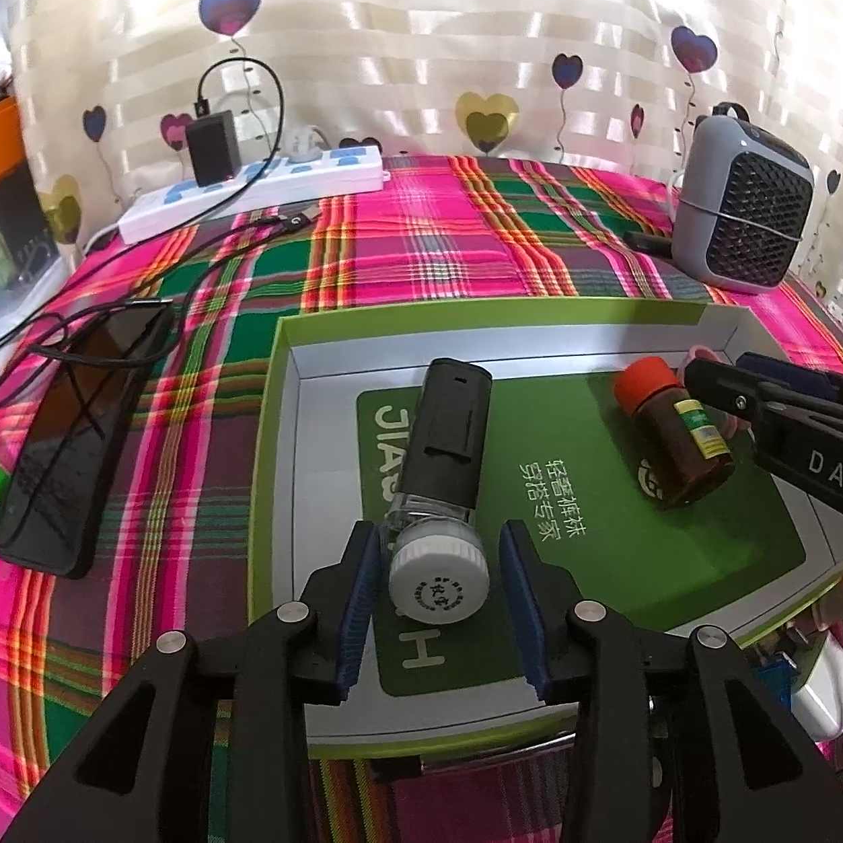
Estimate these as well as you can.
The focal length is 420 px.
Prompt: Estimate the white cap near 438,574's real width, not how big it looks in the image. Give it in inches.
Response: 1.0

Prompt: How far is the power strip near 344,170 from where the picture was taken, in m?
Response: 0.293

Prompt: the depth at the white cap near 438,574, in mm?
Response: 102

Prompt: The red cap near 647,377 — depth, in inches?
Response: 5.7

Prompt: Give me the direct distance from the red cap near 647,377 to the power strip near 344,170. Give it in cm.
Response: 29.0

